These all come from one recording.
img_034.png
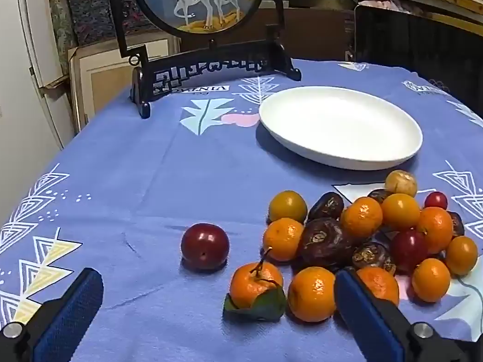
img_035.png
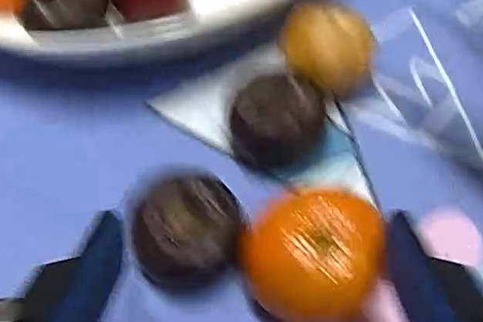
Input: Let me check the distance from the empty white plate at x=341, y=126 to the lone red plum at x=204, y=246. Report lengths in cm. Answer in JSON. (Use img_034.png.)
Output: {"result_cm": 32.7}
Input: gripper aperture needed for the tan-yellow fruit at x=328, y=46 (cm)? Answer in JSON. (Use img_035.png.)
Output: {"result_cm": 4.4}
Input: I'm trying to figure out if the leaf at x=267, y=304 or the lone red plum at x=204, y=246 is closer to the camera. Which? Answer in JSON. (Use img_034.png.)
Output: {"result": "leaf"}
